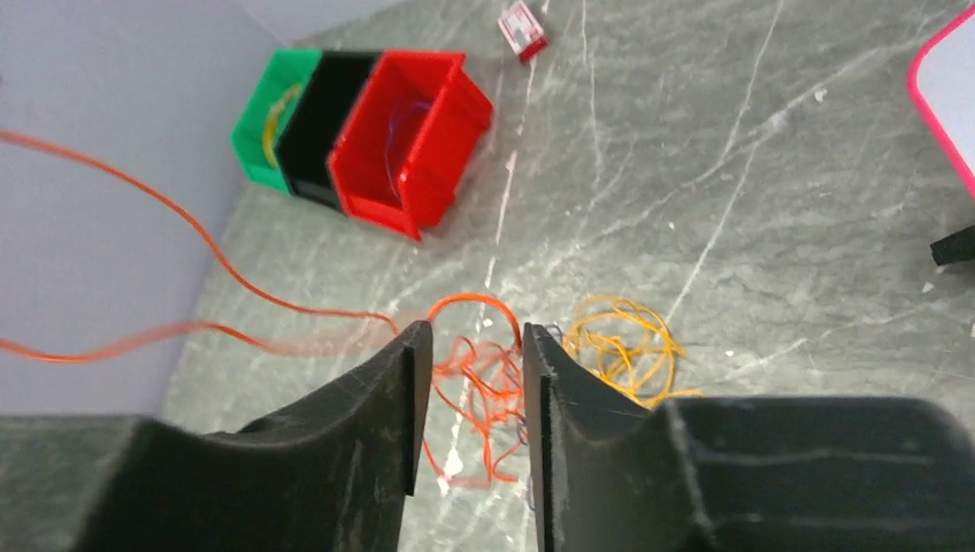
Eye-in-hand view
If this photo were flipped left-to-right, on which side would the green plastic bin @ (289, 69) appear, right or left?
right
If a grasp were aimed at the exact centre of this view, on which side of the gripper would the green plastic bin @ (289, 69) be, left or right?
left
